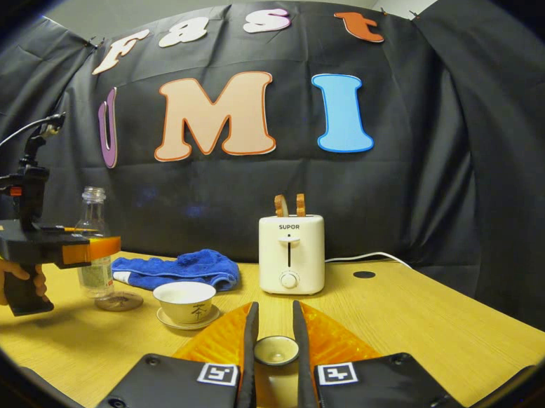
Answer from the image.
Q: If a divider were set up midway between the white teacup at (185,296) and the white toaster, which compartment would the white toaster end up in, from the camera's view: right or left?
a) left
b) right
A: b
Q: Does hugging the left side of the frame give more or less clearance from the white teacup than hugging the right side?
a) more
b) less
A: b
Q: Suppose the image is cut down the middle and the two halves trade places. Would the part of the round coaster at (123,301) then sit in the right-hand half?
a) no
b) yes
A: b
Q: Turn this picture through a full turn: is the round coaster at (123,301) then on the left or right of it?
a) left
b) right
A: a
